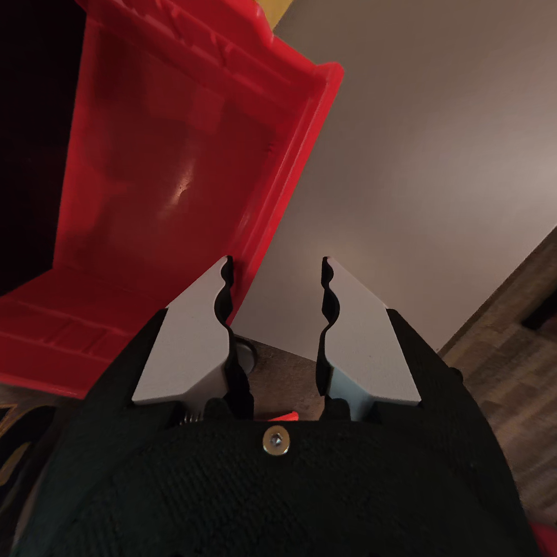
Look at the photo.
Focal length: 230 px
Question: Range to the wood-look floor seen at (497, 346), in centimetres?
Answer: Depth: 120.4 centimetres.

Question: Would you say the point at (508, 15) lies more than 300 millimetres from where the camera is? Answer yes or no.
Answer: No

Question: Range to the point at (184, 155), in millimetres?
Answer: I'd estimate 181 millimetres.

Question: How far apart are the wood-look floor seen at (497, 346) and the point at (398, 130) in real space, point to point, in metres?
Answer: 1.523 metres or so.

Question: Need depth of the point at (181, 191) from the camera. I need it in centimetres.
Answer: Its depth is about 19.1 centimetres.

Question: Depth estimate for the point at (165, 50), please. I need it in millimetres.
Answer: 140 millimetres.

